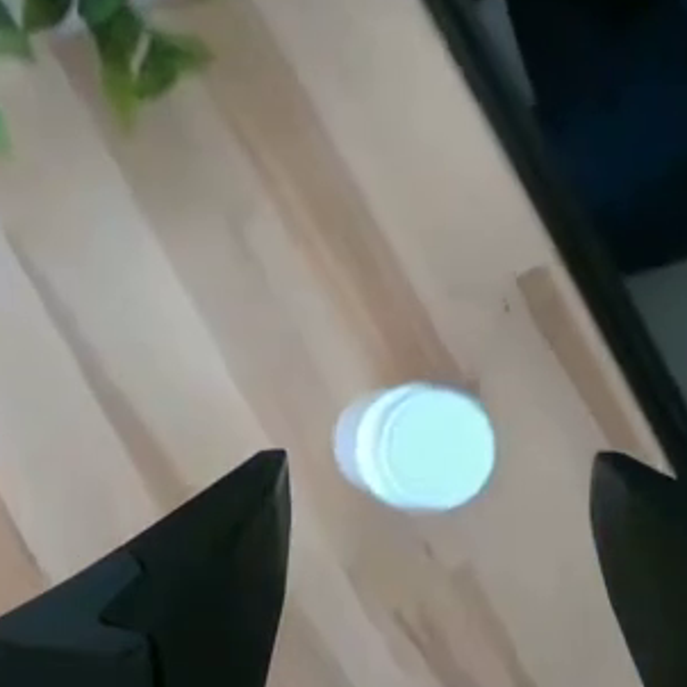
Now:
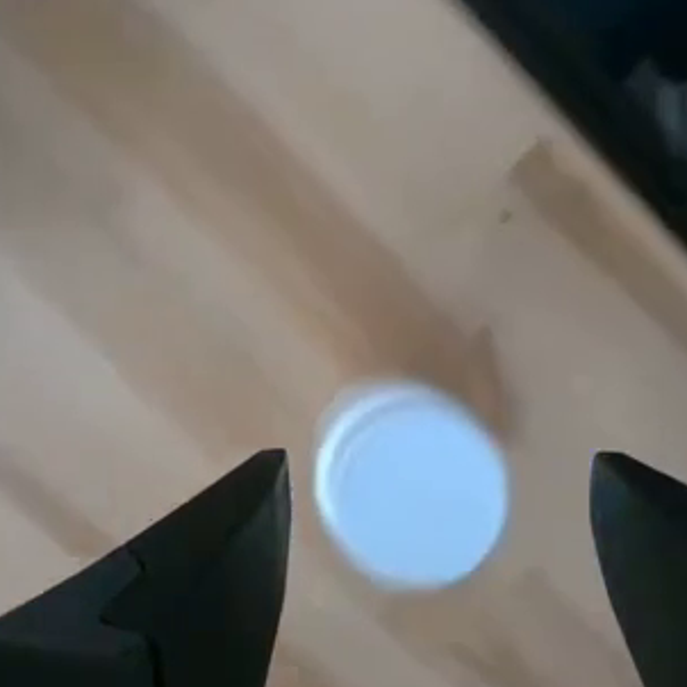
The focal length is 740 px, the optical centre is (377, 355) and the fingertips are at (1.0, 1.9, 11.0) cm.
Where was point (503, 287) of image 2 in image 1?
[495, 354]
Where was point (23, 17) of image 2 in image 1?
[223, 79]
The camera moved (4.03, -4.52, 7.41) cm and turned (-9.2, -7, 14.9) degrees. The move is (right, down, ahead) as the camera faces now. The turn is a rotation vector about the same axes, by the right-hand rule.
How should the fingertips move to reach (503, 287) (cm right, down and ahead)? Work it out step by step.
Same point in image 1: (495, 354)
Lens distortion: small
With the camera's turn undone = (495, 354) rotated by (9.2, 7, -14.9) degrees = (572, 190)
Disparity in y = 190 − 287 = -97 px
Pixels from centre = 190 − 355 = -165 px
Depth = (focal length × move down − pixels from centre × move ahead) ÷ disparity = (740 × (-4.52) − (-165) × 7.41) ÷ (-97) = (-3344.8 − (-1222.65)) ÷ (-97) = -2122.15 ÷ (-97) = 21.9 cm
Right of the camera = (x − centre x) × depth ÷ focal length = (503 − 377) × 21.9 ÷ 740 = 3.7 cm
Down from the camera = (y − centre y) × depth ÷ focal length = (287 − 355) × 21.9 ÷ 740 = -2.0 cm
From the fingertips = (right, down, depth) − fingertips = (3.7, -2.0, 21.9) − (1.0, 1.9, 11.0) = (2.7, -3.9, 10.9) cm
Between the fingers? no
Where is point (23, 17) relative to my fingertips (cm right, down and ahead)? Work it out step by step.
Same point in image 1: (223, 79)
Lens distortion: small
With the camera's turn undone = (223, 79) rotated by (9.2, 7, -14.9) degrees = (223, -15)
Disparity in x = 223 − 23 = 200 px
Pixels from centre = 223 − 377 = -154 px
Depth = (focal length × move right − pixels from centre × move ahead) ÷ disparity = (740 × 4.03 − (-154) × 7.41) ÷ 200 = (2982.2 − (-1141.14)) ÷ 200 = 4123.34 ÷ 200 = 20.6 cm
Right of the camera ≈ -10.0 cm
Down from the camera ≈ -9.6 cm
From the fingertips = (right, down, depth) − fingertips = (-10.0, -9.6, 20.6) − (1.0, 1.9, 11.0) = (-11.0, -11.5, 9.6) cm
Between the fingers? no
